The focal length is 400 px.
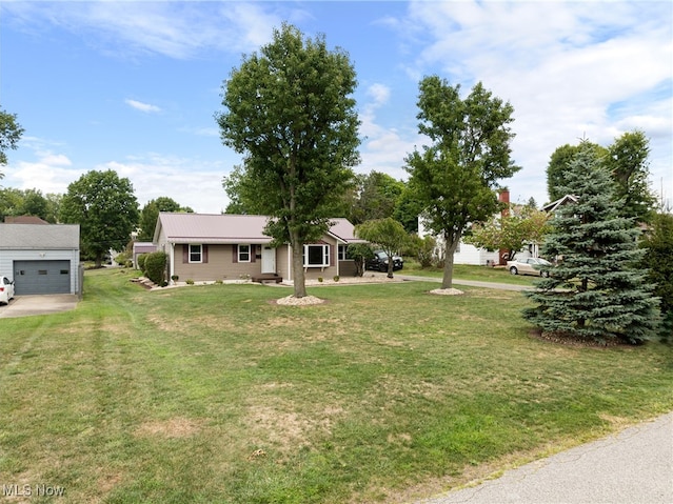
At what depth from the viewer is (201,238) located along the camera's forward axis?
77.0 feet

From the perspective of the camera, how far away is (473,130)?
16806mm

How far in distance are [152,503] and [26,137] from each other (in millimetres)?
27350

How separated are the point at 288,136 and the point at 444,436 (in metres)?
12.1

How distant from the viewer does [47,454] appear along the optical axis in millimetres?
3869

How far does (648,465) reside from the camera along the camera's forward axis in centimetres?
377

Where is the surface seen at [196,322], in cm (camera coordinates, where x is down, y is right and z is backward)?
(194, -385, -1103)

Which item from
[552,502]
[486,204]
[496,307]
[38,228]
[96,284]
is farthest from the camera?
[96,284]

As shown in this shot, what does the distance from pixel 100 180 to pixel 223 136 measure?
142ft

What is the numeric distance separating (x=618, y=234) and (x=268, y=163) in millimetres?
10808

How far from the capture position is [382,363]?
22.8ft

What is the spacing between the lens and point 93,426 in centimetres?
446

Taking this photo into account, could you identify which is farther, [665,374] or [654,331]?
[654,331]

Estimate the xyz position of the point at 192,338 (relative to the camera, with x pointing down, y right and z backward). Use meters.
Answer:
(1.96, -3.28, -9.12)

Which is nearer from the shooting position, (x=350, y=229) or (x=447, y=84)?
(x=447, y=84)

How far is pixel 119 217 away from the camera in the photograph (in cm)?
4952

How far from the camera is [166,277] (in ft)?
75.9

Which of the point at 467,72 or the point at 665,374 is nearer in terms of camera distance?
the point at 665,374

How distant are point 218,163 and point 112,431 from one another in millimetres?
29431

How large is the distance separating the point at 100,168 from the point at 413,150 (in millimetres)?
47228

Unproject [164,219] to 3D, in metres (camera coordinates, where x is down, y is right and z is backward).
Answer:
(-2.02, -10.64, -24.87)

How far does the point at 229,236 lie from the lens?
2457cm

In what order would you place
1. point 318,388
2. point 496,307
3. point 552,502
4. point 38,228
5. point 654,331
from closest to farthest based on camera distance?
point 552,502
point 318,388
point 654,331
point 496,307
point 38,228
